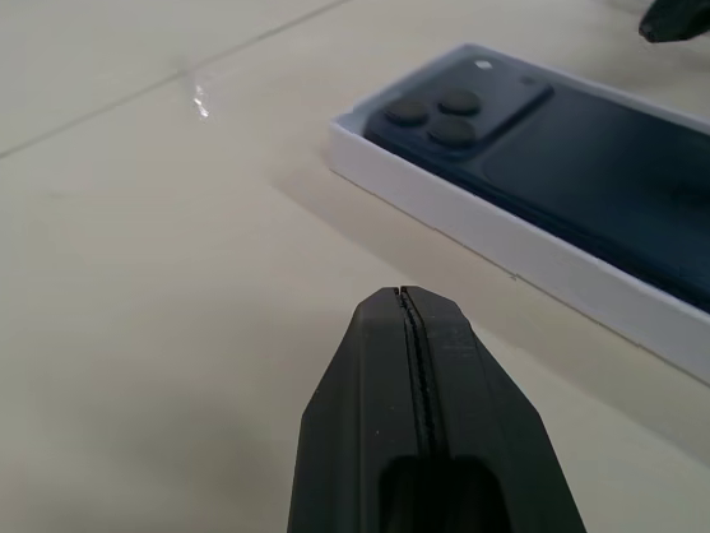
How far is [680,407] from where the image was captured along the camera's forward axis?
125 mm

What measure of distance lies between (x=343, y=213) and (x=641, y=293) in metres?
0.095

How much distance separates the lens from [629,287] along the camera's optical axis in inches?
5.00

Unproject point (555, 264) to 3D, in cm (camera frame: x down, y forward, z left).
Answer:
(-0.1, 14.0, -5.6)

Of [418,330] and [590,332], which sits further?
[590,332]

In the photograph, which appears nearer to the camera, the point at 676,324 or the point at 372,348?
the point at 372,348

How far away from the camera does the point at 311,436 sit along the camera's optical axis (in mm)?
65

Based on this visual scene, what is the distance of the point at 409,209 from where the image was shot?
0.562ft

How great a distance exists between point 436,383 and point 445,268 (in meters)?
0.095

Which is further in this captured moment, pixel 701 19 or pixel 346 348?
pixel 701 19

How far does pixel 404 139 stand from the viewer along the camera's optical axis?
16.8cm

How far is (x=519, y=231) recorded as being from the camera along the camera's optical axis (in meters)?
0.143

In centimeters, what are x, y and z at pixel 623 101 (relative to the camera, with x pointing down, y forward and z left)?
(-6.1, 18.3, -9.9)

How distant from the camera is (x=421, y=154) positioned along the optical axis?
0.162 metres

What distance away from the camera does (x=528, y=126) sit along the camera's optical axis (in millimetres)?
170

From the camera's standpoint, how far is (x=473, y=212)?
0.151 metres

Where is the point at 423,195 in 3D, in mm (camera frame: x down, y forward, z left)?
(-23, 163, -22)

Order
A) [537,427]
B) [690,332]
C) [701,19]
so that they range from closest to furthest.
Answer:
[537,427]
[690,332]
[701,19]

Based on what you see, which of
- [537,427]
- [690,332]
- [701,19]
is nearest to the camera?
[537,427]

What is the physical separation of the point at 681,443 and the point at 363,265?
0.095m

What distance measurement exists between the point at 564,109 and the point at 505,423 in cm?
14.9

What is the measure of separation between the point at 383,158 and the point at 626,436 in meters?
0.106
